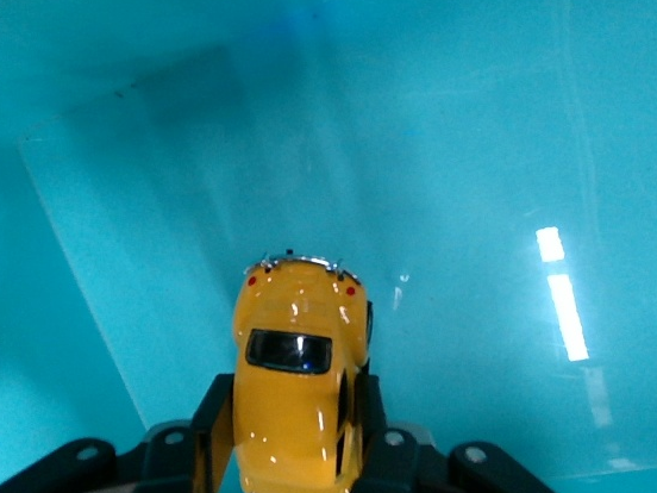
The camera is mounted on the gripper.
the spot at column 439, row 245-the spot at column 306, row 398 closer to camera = spot at column 306, row 398
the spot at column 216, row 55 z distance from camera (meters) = 0.180
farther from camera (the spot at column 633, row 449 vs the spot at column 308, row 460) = spot at column 633, row 449
